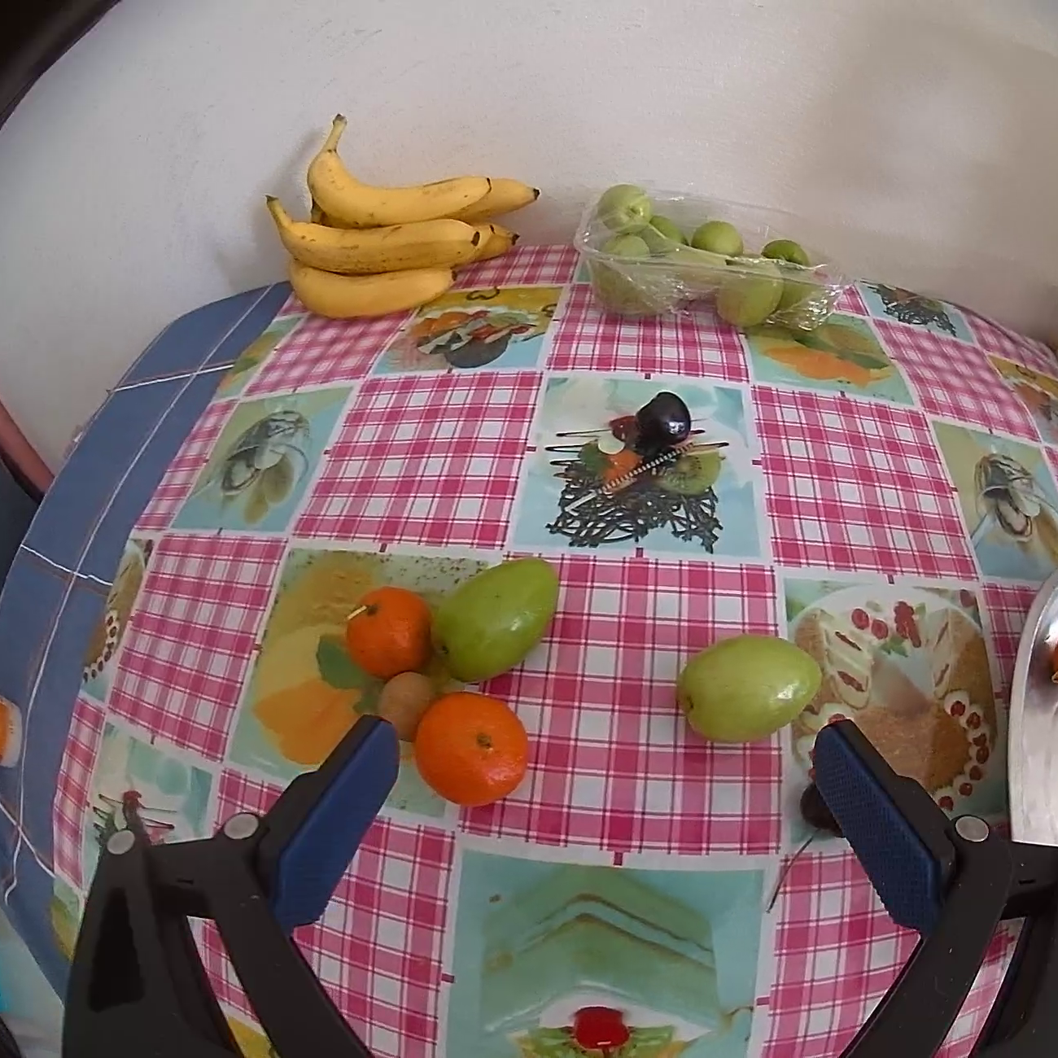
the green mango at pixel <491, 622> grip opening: 3.6 centimetres
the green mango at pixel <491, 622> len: 5.1 centimetres
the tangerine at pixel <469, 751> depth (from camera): 15.2 centimetres
